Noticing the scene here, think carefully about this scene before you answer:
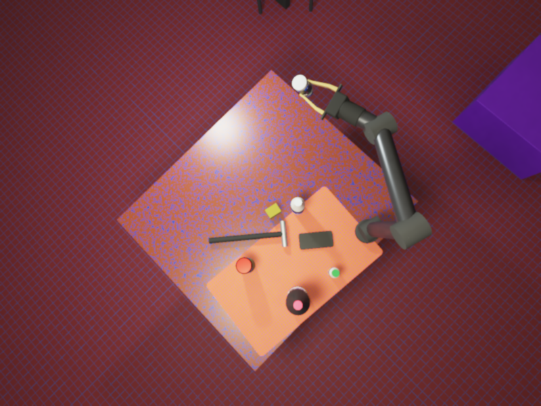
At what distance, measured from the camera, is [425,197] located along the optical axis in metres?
2.473

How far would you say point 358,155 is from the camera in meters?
1.613

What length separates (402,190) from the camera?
1057 millimetres

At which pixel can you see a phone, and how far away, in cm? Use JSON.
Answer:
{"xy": [316, 239], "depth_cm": 155.8}

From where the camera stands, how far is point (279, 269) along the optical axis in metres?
1.556

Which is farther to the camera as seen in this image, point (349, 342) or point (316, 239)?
point (349, 342)

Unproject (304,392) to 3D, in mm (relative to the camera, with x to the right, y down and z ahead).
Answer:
(218, 1208, 2329)

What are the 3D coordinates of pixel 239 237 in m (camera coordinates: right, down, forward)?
(-0.135, 0.147, 1.565)

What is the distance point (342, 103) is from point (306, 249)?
2.094 feet

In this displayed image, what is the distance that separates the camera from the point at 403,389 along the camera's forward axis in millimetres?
2292

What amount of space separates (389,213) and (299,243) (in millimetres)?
404

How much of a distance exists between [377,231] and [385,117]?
0.385m

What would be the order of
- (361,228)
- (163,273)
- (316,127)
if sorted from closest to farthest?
(361,228) < (316,127) < (163,273)

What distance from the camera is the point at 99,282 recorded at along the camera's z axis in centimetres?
253.3

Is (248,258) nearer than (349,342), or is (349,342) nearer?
(248,258)

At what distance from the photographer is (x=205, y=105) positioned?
269.0cm

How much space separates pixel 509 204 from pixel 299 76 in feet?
6.459

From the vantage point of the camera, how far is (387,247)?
7.993ft

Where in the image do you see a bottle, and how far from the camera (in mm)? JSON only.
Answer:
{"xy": [302, 86], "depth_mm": 1219}
